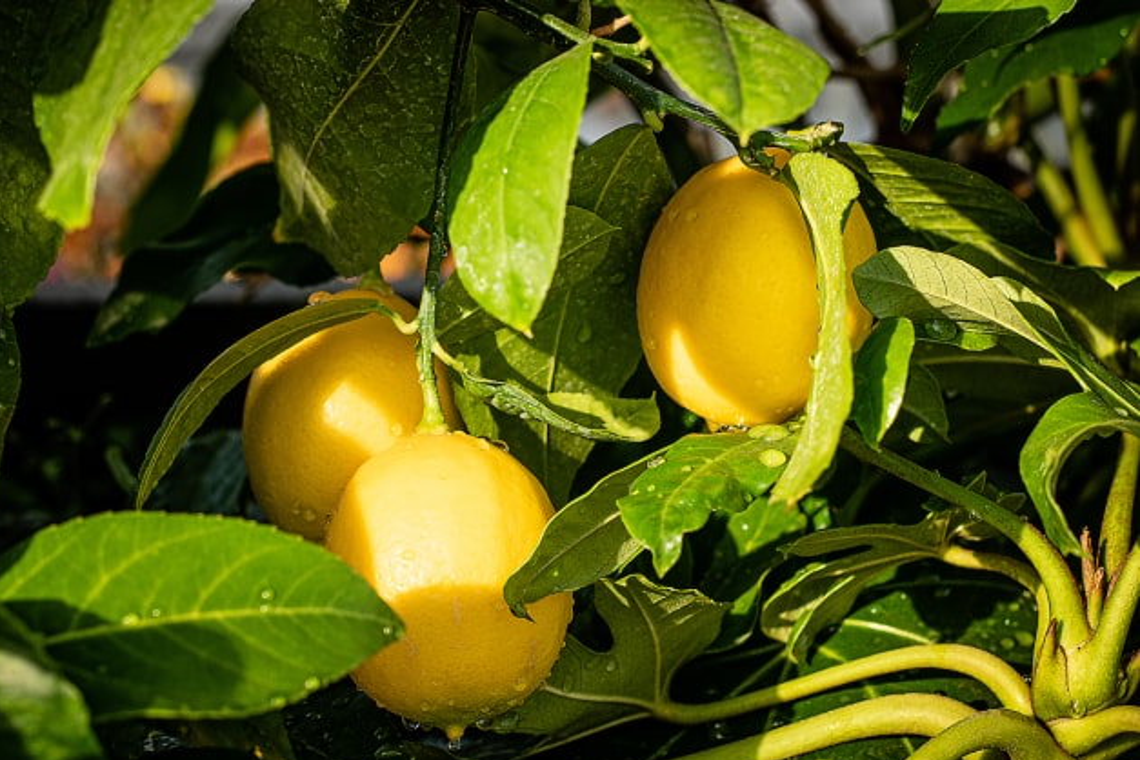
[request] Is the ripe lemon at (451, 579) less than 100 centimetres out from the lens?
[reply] Yep.
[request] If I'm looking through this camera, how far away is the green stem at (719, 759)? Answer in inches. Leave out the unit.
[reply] 24.0
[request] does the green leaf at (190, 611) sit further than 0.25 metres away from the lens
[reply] Yep.
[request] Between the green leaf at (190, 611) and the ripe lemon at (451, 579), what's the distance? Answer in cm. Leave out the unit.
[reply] 8.9
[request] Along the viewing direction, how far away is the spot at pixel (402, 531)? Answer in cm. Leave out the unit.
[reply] 52.6
